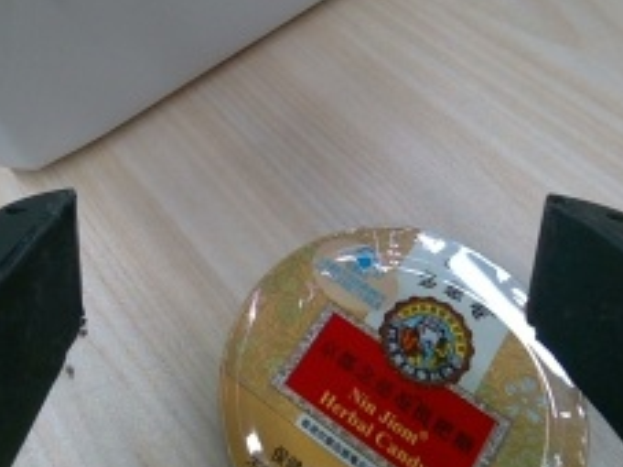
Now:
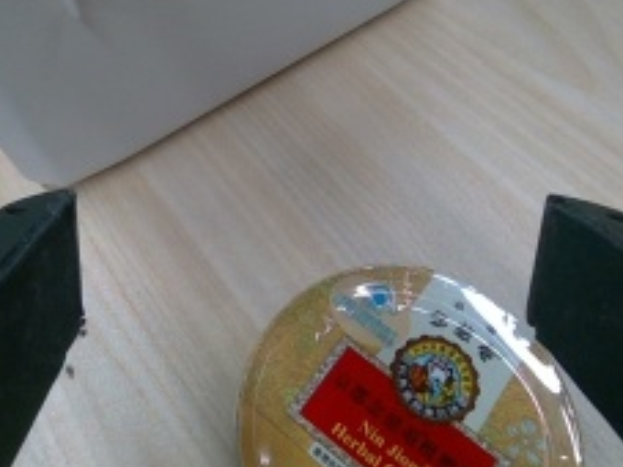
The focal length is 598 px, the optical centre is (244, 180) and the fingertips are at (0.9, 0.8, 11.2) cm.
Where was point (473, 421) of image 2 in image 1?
[468, 382]
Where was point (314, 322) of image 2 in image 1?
[296, 290]
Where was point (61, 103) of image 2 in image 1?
[22, 77]
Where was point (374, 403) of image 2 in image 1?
[363, 369]
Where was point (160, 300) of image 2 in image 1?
[138, 281]
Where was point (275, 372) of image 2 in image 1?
[258, 343]
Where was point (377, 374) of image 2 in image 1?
[365, 340]
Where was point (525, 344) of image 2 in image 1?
[521, 301]
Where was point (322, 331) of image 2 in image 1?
[305, 298]
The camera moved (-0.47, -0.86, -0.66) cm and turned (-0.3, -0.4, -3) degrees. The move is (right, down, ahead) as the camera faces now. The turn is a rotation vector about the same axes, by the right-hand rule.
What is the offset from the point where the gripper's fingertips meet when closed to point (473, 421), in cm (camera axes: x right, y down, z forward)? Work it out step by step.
Match in image 1: (468, 382)
Lens distortion: small
Corrected for the turn = (468, 382) rotated by (0.3, 0.4, 3) degrees = (462, 391)
Disparity in y = 391 - 421 = -30 px
Pixels from centre = 391 - 180 = 211 px
Depth = (focal length × move down - pixels from centre × move ahead) / disparity = (598 × (-0.86) - 211 × (-0.66)) / (-30) = (-514.28 - (-139.26)) / (-30) = -375.02 / (-30) = 12.5 cm
Right of the camera = (x - centre x) × depth / focal length = (473 - 244) × 12.5 / 598 = 4.8 cm
Down from the camera = (y - centre y) × depth / focal length = (421 - 180) × 12.5 / 598 = 5.0 cm
From the fingertips = (right, down, depth) - fingertips = (4.8, 5.0, 12.5) - (0.9, 0.8, 11.2) = (3.9, 4.2, 1.3) cm
Would closing now pinch that exact spot? no
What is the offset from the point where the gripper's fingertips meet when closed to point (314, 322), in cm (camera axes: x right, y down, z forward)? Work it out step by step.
Match in image 1: (296, 290)
Lens distortion: small
Corrected for the turn = (296, 290) rotated by (0.3, 0.4, 3) degrees = (294, 290)
Disparity in y = 290 - 322 = -32 px
Pixels from centre = 290 - 180 = 110 px
Depth = (focal length × move down - pixels from centre × move ahead) / disparity = (598 × (-0.86) - 110 × (-0.66)) / (-32) = (-514.28 - (-72.6)) / (-32) = -441.68 / (-32) = 13.8 cm
Right of the camera = (x - centre x) × depth / focal length = (314 - 244) × 13.8 / 598 = 1.6 cm
Down from the camera = (y - centre y) × depth / focal length = (322 - 180) × 13.8 / 598 = 3.3 cm
From the fingertips = (right, down, depth) - fingertips = (1.6, 3.3, 13.8) - (0.9, 0.8, 11.2) = (0.7, 2.5, 2.6) cm
Would closing now pinch that exact spot? no
